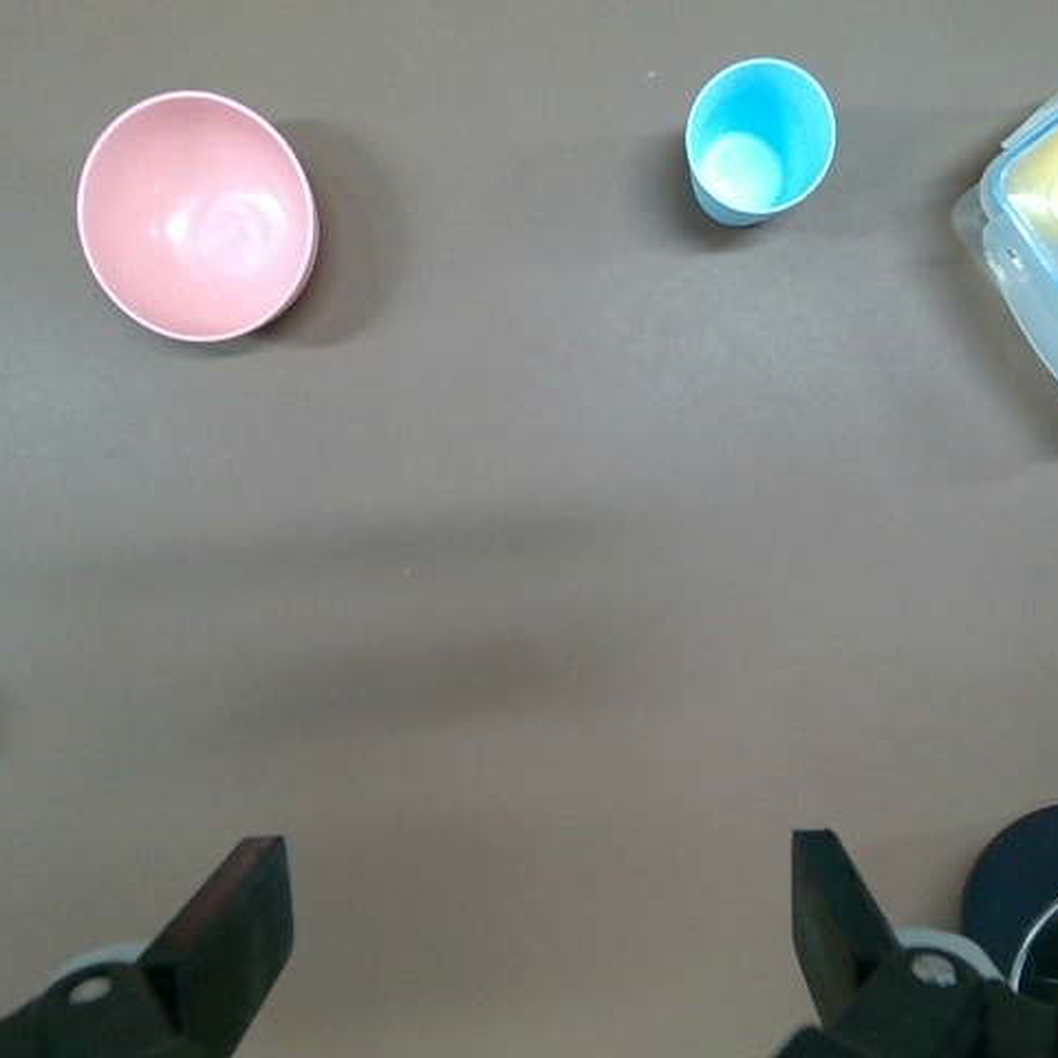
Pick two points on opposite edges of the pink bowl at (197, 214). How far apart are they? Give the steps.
Actual size ≈ 13.4 cm
Edge pixels: (114, 301), (280, 134)
Apparent size = √((280 - 114)² + (301 - 134)²) = 235 px
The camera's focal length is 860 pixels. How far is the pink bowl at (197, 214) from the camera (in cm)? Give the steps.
Distance = focal length · actual size / apparent size = 860 · 13.4 / 235 = 49.0 cm
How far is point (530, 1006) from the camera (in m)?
0.595
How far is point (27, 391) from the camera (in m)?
0.537
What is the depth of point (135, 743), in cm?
57.1
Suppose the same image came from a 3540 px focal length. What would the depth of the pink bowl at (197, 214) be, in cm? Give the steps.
Distance = focal length · actual size / apparent size = 3540 · 13.4 / 235 = 201.9 cm
